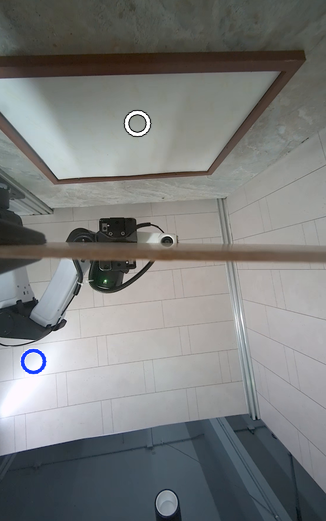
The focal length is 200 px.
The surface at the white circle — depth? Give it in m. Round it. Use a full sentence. The surface at the white circle appears at a camera distance of 0.35 m.
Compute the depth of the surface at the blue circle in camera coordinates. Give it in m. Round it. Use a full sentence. Along the camera's viewing axis, the surface at the blue circle is 0.81 m out.
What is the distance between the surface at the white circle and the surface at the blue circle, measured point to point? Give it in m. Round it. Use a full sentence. The straight-line distance between the surface at the white circle and the surface at the blue circle is 0.93 m.
